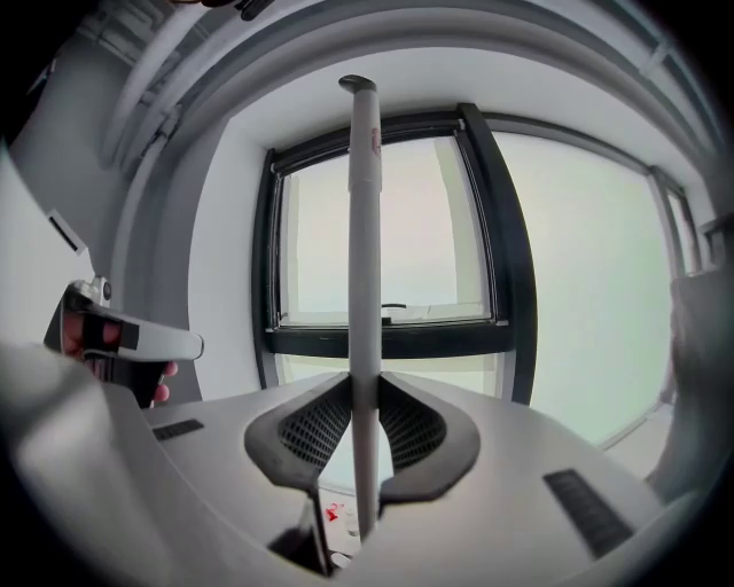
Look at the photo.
depth difference (point 387,213 farther than the backlit broom handle at 364,287) - 0.515 metres
point 306,211 depth (from camera) - 0.700 metres
depth at point 526,329 - 0.382 metres
depth at point 323,137 - 0.614 metres
Distance (the backlit broom handle at 364,287, point 387,213) - 0.593 metres
depth at point 306,368 - 0.650 metres
point 374,247 depth from viewpoint - 0.101 metres
point 491,381 depth from viewpoint - 0.487 metres
